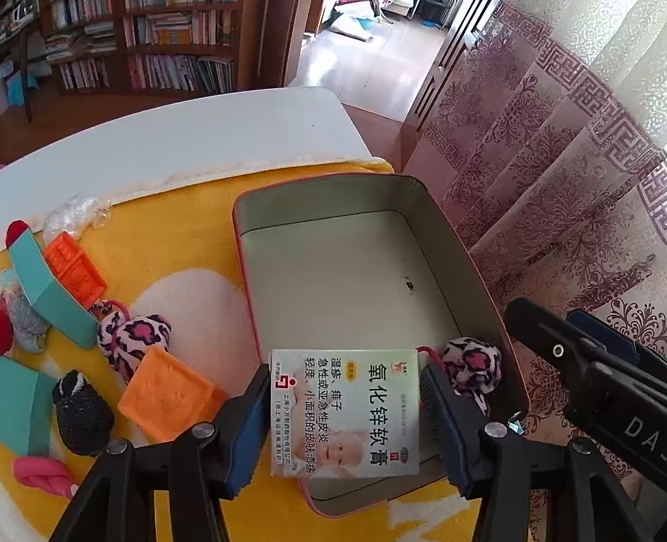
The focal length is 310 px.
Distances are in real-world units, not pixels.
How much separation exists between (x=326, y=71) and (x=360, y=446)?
7.320 ft

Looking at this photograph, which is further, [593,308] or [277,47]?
[277,47]

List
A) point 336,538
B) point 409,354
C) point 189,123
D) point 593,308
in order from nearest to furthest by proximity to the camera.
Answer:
point 409,354
point 336,538
point 593,308
point 189,123

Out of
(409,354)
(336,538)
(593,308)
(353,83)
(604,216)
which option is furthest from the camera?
(353,83)

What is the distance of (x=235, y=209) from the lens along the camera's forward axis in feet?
0.755

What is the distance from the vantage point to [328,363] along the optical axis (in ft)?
0.318

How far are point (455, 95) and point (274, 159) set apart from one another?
568mm

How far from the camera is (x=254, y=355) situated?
0.234 m

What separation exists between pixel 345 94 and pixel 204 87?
83.3 centimetres

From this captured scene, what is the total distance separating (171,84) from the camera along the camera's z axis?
1.356 m

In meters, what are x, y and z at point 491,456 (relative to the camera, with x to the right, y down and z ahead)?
(0.041, 0.049, 0.063)

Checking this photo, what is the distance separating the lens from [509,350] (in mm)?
207

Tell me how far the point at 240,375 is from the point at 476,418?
0.190 m

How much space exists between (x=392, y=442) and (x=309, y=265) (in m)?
0.206

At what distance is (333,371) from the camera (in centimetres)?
9.6

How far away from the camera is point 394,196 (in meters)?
0.305

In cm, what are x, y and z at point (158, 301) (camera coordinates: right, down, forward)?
(-15.4, 2.4, 23.9)

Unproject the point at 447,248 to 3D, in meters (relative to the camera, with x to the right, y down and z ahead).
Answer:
(0.102, -0.021, 0.267)

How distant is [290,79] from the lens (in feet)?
5.158

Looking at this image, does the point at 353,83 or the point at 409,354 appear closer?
the point at 409,354

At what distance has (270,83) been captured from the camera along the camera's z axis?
1.482 metres

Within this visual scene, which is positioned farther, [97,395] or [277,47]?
[277,47]

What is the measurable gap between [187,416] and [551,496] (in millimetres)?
186
